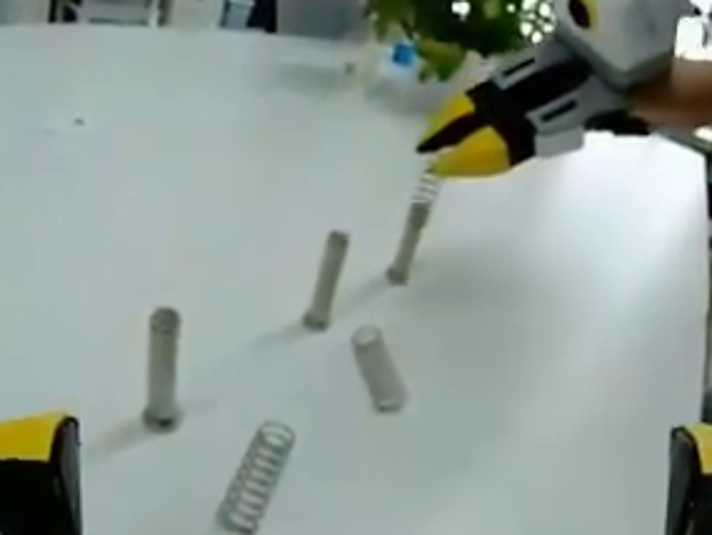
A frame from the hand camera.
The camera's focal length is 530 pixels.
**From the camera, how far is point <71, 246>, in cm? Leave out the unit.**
30.2

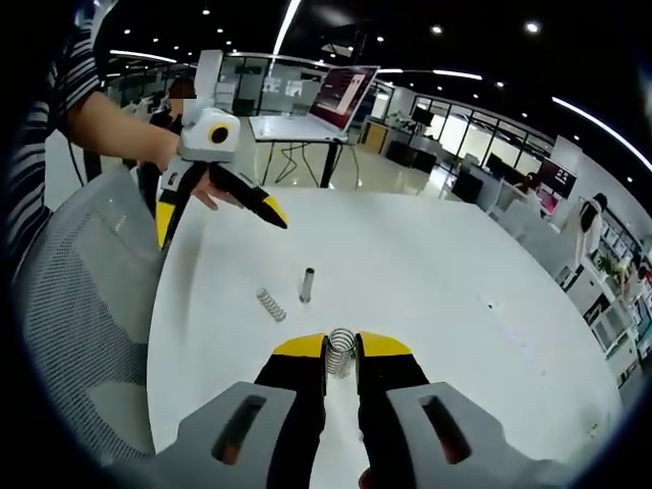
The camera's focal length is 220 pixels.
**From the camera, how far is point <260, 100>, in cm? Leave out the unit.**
425.9

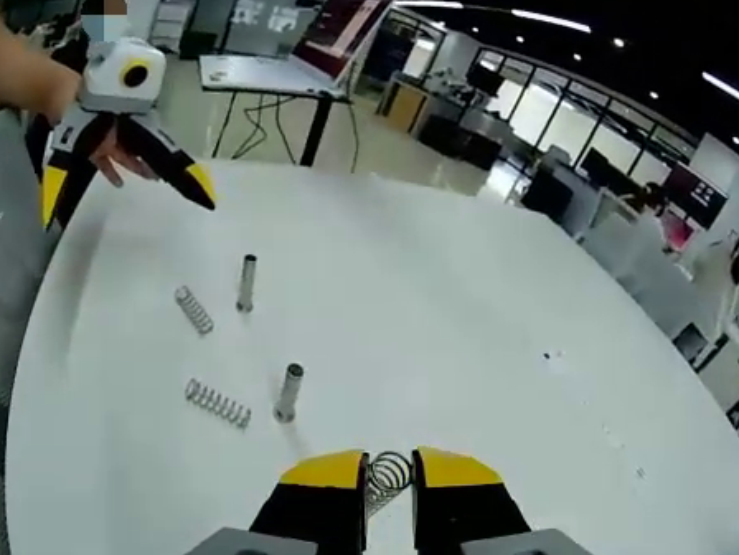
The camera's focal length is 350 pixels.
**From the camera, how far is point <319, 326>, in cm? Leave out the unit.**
33.4

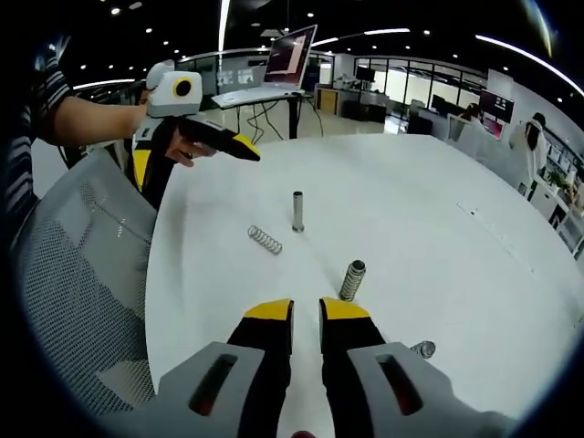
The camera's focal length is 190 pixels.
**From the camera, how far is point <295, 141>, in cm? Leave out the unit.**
56.2

